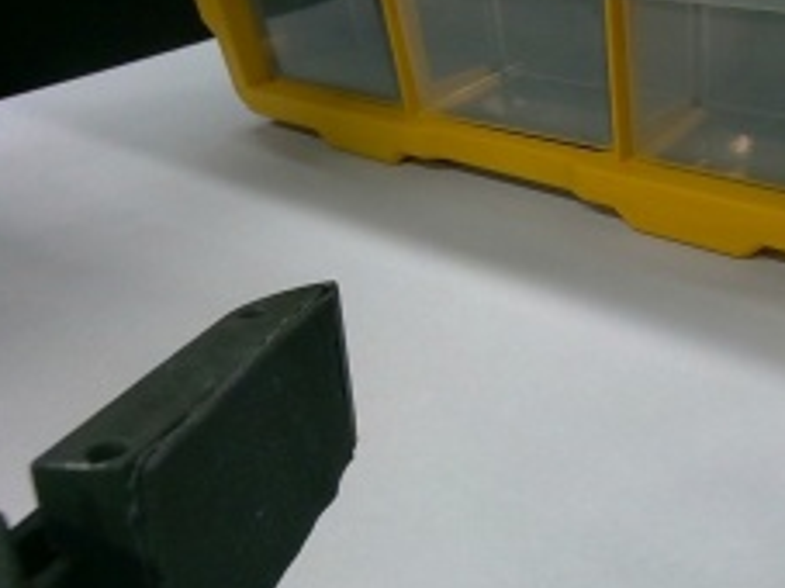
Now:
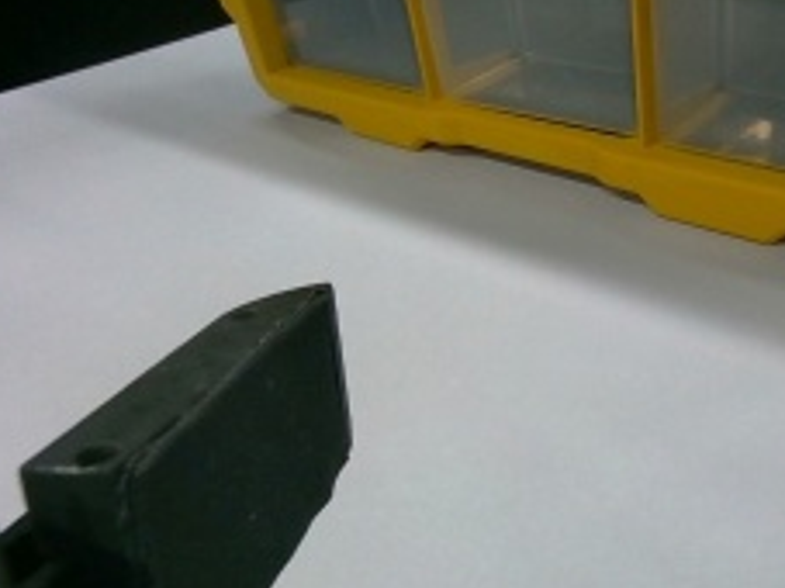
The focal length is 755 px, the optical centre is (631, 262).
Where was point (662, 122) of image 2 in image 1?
[637, 137]
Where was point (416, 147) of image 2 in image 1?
[395, 160]
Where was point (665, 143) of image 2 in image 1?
[640, 157]
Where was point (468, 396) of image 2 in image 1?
[439, 409]
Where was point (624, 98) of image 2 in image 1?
[601, 113]
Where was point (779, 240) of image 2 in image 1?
[753, 254]
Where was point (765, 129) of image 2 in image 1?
[744, 144]
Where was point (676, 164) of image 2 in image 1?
[652, 178]
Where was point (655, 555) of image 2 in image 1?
[620, 569]
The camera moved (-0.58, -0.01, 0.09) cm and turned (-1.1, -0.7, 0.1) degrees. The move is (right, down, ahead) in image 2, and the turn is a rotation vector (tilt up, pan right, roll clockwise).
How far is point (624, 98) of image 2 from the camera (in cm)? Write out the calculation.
Same point in image 1: (601, 113)
Lens distortion: small
Without the rotation = (601, 113) rotated by (1.1, 0.7, -0.1) degrees = (610, 98)
Disparity in x = 610 - 624 = -14 px
Pixels from centre = 610 - 631 = -21 px
Depth = (focal length × move right - pixels from centre × move ahead) / disparity = (755 × (-0.58) - (-21) × 0.09) / (-14) = (-437.9 - (-1.89)) / (-14) = -436.01 / (-14) = 31.1 cm
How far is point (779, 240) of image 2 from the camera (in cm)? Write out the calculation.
Same point in image 1: (753, 254)
Lens distortion: small
Without the rotation = (753, 254) rotated by (1.1, 0.7, -0.1) degrees = (763, 239)
Disparity in x = 763 - 779 = -16 px
Pixels from centre = 763 - 631 = 132 px
Depth = (focal length × move right - pixels from centre × move ahead) / disparity = (755 × (-0.58) - 132 × 0.09) / (-16) = (-437.9 - 11.88) / (-16) = -449.78 / (-16) = 28.1 cm
